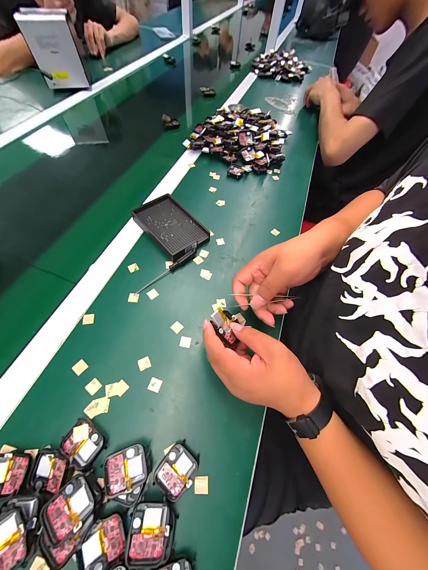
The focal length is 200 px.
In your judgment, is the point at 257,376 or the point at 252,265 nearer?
the point at 257,376

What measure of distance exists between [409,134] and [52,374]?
3.119 feet

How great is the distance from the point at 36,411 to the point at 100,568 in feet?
0.55

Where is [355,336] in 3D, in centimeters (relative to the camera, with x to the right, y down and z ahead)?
(16.0, 5.8, 22.6)

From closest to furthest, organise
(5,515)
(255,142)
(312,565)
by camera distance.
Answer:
1. (5,515)
2. (255,142)
3. (312,565)

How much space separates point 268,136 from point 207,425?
67.2 cm

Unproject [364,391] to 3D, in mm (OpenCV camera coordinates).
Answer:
(153, 109, 204)

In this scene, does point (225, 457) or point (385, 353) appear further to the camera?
point (225, 457)

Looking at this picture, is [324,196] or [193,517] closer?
[193,517]

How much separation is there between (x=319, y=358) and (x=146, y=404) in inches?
9.38

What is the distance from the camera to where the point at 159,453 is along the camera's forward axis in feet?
0.79

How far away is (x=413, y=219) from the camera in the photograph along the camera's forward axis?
0.635ft

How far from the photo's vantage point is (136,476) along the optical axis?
0.22 meters

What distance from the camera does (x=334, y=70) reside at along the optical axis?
70.2cm

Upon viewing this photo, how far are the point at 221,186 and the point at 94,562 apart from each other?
600mm

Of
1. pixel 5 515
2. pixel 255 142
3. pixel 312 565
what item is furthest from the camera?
pixel 312 565

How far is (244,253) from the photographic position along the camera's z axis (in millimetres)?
390

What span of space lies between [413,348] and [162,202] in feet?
1.42

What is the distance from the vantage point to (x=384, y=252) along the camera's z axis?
0.686 ft

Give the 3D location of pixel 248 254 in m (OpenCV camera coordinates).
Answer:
(0.067, -0.060, 0.390)

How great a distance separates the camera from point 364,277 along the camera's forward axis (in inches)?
8.79

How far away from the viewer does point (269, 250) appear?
0.28 metres

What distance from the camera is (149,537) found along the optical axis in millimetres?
195
